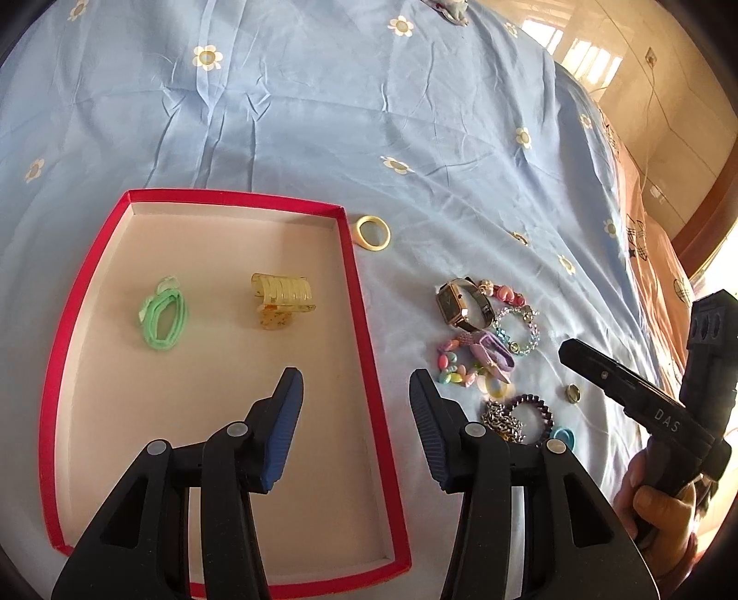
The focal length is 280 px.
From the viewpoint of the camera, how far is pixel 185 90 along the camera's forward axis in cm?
25.6

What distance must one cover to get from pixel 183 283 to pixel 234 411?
104 millimetres

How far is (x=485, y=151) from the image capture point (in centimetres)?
43.4

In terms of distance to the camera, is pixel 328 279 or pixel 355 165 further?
pixel 355 165

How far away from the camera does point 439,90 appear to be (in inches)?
15.13

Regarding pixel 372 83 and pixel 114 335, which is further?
pixel 372 83

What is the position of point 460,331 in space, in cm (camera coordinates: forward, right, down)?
(24.4, 9.4, 2.5)

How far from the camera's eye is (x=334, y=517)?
135 mm

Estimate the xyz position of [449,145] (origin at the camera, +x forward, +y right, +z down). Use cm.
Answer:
(41.5, 16.1, -27.2)

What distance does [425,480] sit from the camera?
0.519 ft

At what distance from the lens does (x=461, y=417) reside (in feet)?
0.276

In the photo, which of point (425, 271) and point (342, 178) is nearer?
point (425, 271)

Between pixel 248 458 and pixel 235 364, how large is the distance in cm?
11.3

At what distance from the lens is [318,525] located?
129 mm

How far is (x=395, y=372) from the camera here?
0.203 metres

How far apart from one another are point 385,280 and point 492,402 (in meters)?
0.144

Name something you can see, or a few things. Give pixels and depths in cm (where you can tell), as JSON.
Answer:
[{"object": "cream ring", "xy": [372, 231]}, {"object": "green hair tie", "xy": [163, 320]}, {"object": "watch", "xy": [461, 304], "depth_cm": 23.5}, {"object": "red-rimmed box", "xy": [355, 286], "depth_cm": 20.9}]

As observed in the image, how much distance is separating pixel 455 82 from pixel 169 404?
604mm
